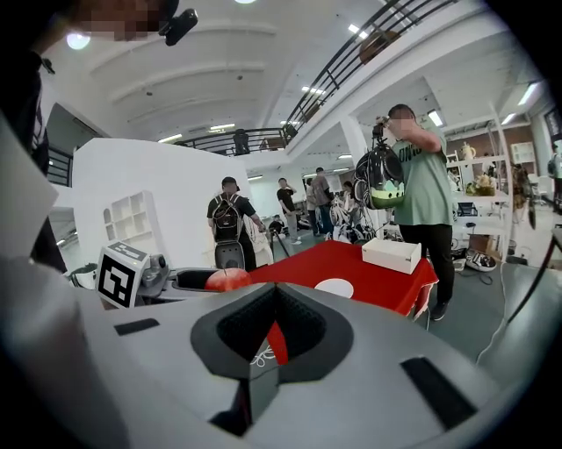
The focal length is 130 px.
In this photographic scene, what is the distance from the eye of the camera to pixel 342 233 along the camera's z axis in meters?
2.33

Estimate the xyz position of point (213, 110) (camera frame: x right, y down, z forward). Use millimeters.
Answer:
(-2926, -4809, 4461)

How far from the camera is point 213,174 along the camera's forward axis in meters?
2.06

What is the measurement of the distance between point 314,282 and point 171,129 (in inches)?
315.58

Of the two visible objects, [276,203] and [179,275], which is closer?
[179,275]

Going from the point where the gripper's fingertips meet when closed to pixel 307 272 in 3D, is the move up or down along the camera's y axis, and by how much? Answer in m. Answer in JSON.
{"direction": "down", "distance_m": 0.220}

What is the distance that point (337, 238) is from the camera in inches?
84.74

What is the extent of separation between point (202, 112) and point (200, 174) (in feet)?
16.44

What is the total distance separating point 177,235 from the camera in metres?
1.85

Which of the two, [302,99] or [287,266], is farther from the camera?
[302,99]

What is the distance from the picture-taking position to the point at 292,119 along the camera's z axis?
3891mm

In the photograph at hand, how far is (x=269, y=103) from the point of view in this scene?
4.24 m

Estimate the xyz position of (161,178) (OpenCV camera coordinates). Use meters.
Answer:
(-1.971, -0.695, 1.696)

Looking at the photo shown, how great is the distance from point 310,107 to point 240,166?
2466mm

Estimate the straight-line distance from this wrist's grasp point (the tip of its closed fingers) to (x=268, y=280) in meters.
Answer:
0.64

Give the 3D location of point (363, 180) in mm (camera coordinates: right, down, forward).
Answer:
(561, -272, 790)

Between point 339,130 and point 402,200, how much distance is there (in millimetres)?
2685

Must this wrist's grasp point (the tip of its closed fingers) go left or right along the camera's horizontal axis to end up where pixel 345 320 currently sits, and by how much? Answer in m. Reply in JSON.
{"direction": "right", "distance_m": 0.039}

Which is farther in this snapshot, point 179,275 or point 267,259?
point 267,259

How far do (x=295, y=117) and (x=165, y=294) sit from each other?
492.6 centimetres

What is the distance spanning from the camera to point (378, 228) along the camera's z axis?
2.04m

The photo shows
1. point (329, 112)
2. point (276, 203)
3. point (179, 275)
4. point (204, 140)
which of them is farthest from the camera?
point (276, 203)

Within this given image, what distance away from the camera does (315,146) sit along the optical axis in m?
3.48

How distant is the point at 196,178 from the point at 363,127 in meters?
4.12

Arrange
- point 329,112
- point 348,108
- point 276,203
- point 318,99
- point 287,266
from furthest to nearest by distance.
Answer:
point 276,203, point 318,99, point 329,112, point 348,108, point 287,266

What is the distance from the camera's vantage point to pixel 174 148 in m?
1.74

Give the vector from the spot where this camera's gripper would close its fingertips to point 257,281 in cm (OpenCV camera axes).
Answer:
(-12.1, 28.5, 59.0)
